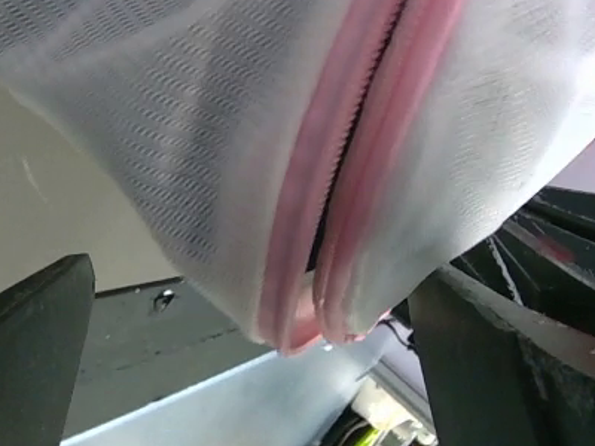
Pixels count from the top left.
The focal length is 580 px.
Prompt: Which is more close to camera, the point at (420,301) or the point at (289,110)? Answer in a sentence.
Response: Between the point at (420,301) and the point at (289,110), the one more in the foreground is the point at (289,110).

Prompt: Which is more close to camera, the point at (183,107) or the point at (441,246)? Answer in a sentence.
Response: Between the point at (183,107) and the point at (441,246), the one more in the foreground is the point at (183,107).

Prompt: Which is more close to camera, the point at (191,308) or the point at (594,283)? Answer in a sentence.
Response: Between the point at (191,308) and the point at (594,283), the one more in the foreground is the point at (594,283).

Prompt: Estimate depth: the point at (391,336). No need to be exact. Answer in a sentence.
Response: Measured from the camera, the point at (391,336) is 96 centimetres away.

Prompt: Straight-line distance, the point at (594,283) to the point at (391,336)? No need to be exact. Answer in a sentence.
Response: The distance of the point at (594,283) from the point at (391,336) is about 78 centimetres.

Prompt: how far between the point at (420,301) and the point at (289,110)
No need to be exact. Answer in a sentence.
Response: The point at (289,110) lies at a distance from the point at (420,301) of about 7 centimetres.

